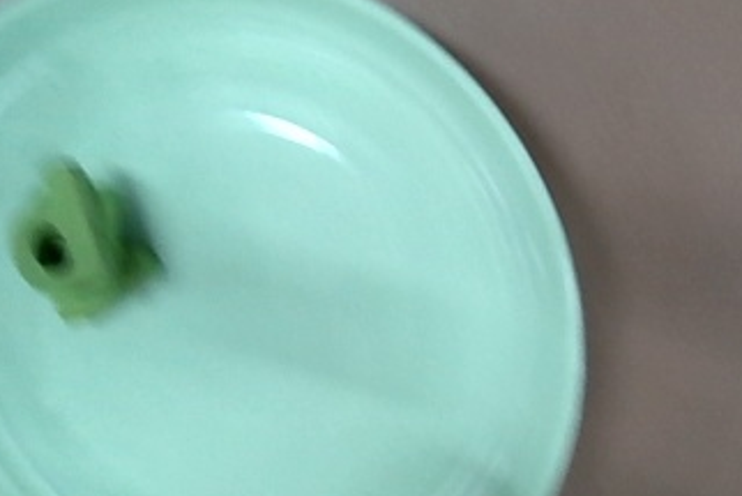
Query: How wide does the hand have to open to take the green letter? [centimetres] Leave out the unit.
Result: 3.6
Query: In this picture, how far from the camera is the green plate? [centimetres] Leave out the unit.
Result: 24.9
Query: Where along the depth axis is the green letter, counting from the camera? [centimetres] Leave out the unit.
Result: 22.8
